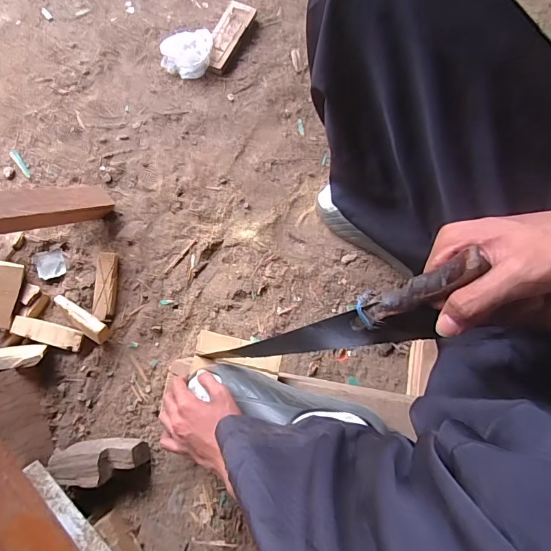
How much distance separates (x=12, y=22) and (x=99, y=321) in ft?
2.323

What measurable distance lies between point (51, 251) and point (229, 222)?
0.351m

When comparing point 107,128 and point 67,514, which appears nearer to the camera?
point 67,514

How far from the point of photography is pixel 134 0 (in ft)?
2.663

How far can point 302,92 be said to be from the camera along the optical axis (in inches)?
31.39

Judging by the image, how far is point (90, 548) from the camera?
56.8 centimetres

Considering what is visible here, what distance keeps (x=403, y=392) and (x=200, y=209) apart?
0.476 metres

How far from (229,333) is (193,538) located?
0.327 metres

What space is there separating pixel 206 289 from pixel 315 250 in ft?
0.707

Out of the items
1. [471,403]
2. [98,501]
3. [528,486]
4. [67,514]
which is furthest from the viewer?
[98,501]

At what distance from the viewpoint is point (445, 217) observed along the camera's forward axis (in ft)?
1.282

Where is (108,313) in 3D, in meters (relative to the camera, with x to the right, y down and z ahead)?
(-0.309, 0.067, 0.696)

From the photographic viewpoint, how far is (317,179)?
0.788 metres

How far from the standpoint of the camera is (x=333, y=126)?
38.4cm

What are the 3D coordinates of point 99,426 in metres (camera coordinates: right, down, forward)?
(-0.317, 0.265, 0.685)

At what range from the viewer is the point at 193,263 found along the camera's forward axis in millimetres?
741

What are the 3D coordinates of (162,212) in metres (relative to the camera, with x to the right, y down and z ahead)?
(-0.227, -0.127, 0.751)

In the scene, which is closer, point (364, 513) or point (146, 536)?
point (364, 513)

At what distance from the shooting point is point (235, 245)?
753 mm

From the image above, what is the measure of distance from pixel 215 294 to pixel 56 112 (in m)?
0.514

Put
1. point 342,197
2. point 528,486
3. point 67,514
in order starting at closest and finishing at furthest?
point 528,486, point 342,197, point 67,514

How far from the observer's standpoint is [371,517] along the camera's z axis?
242 mm

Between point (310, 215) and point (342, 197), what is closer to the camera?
point (342, 197)
